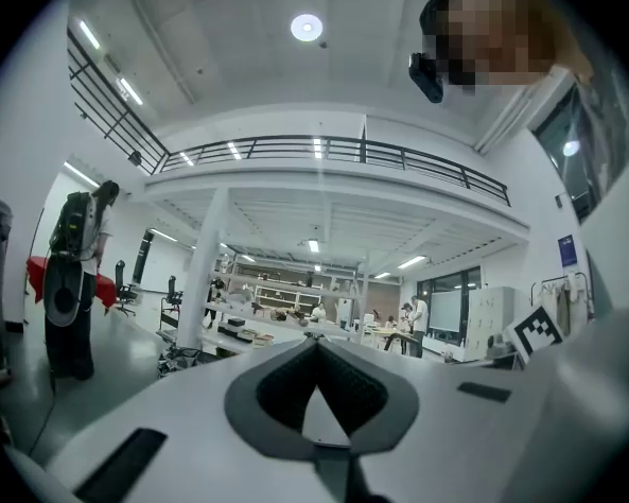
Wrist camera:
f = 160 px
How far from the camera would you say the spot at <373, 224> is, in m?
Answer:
It's roughly 3.03 meters from the lens.
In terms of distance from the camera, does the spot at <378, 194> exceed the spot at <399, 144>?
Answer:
Nope
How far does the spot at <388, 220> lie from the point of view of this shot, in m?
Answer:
Its depth is about 2.78 meters.
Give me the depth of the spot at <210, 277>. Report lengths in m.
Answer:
1.89 meters or so.
